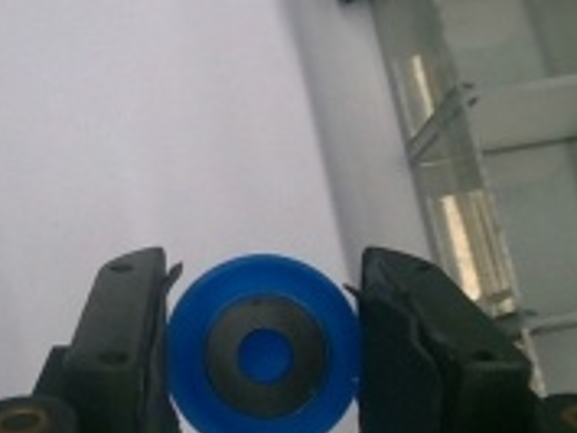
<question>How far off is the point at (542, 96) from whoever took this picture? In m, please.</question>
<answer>approx. 0.16 m</answer>
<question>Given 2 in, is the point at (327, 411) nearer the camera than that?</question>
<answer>no</answer>
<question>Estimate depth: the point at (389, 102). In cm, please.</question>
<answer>approx. 20 cm</answer>
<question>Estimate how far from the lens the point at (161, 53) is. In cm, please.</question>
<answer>approx. 19 cm</answer>
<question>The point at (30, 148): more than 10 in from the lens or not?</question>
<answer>no</answer>
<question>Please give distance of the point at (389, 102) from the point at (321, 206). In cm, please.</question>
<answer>approx. 3 cm</answer>
